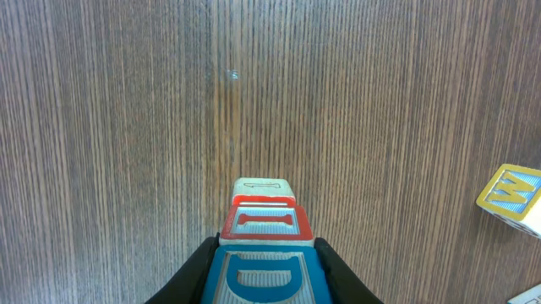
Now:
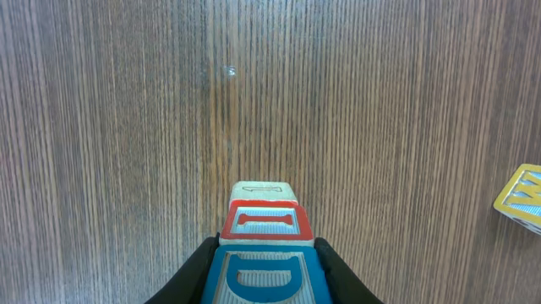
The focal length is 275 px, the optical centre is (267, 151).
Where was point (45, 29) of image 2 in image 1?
[59, 34]
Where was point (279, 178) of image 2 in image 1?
[277, 175]
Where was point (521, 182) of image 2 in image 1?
[501, 181]
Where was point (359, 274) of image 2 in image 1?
[351, 264]
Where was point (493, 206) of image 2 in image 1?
[475, 202]
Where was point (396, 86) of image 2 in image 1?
[388, 90]
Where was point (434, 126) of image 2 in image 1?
[422, 128]
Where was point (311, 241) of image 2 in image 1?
on the gripper
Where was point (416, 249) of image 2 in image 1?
[404, 242]
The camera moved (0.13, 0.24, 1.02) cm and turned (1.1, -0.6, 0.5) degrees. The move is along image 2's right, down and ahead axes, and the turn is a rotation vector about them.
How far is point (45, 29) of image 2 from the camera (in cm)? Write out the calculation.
Same point in image 1: (59, 34)
Lens distortion: small
Without the rotation = (59, 34) rotated by (-1.1, 0.6, -0.5) degrees = (64, 43)
Parallax in x = 64 − 45 = 19 px
Pixels from centre = 64 − 267 = -203 px
Depth = (focal length × move right − pixels from centre × move ahead) / parallax = (275 × 0.13 − (-203) × 1.02) / 19 = (35.75 − (-207.06)) / 19 = 242.81 / 19 = 12.8 cm
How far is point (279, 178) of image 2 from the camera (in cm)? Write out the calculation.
Same point in image 1: (277, 175)
Lens distortion: small
Without the rotation = (277, 175) rotated by (-1.1, 0.6, -0.5) degrees = (280, 180)
Parallax in y = 180 − 178 = 2 px, too small to triangulate
Depth by eye ≈ 14.6 cm
